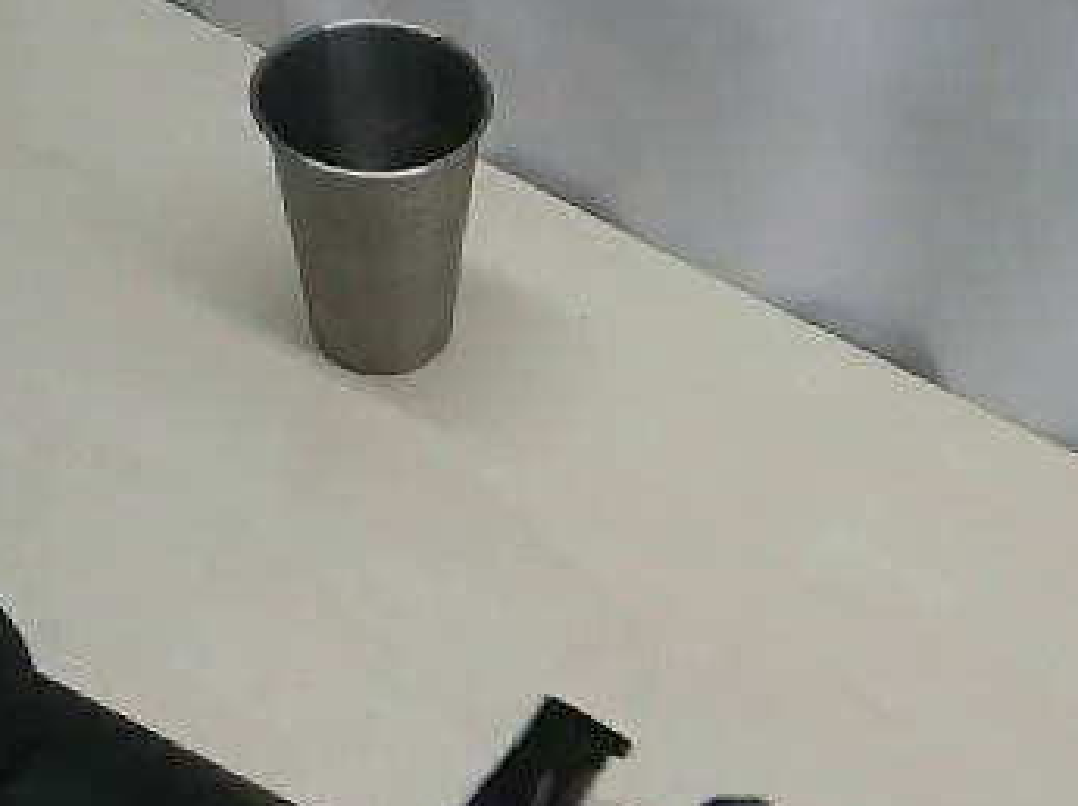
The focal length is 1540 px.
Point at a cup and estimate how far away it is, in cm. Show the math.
Pixel: (370, 104)
Opposite edges: (350, 21), (439, 349)
Apparent size = √((439 - 350)² + (349 - 21)²) = 340 px
Real size ≈ 14.1 cm
Distance from the camera = focal length × real size / apparent size = 1540 × 14.1 / 340 = 63.9 cm
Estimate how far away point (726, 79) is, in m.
0.660
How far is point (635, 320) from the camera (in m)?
0.726
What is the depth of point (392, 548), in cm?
63.2
